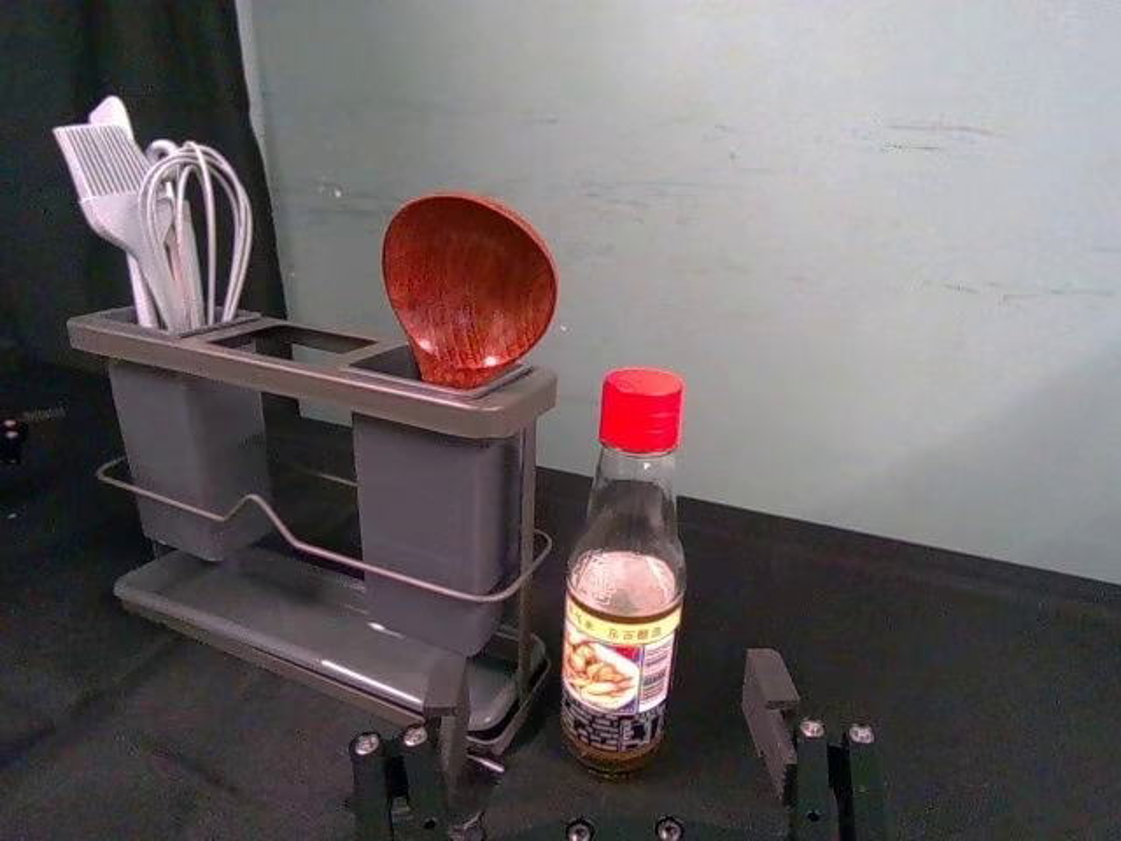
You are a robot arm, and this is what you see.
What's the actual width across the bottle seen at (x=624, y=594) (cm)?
To fit around the bottle seen at (x=624, y=594), the fingers should spread 4.4 cm.
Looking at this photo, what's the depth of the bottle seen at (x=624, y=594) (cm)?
The distance between the camera and the bottle seen at (x=624, y=594) comes out to 25.5 cm.
